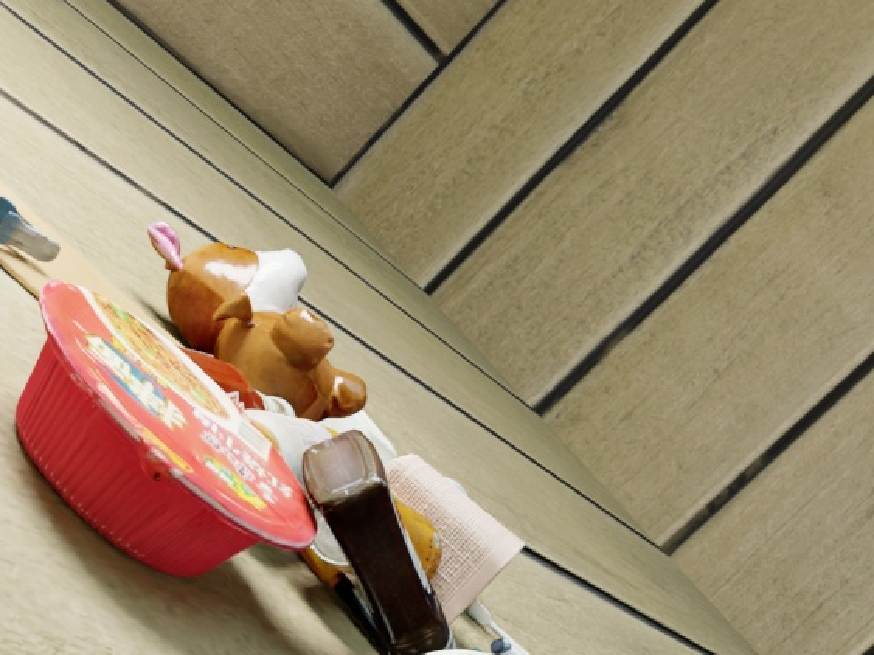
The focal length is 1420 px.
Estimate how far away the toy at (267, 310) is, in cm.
112.3
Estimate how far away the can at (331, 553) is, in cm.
92.6
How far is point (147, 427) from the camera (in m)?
0.72
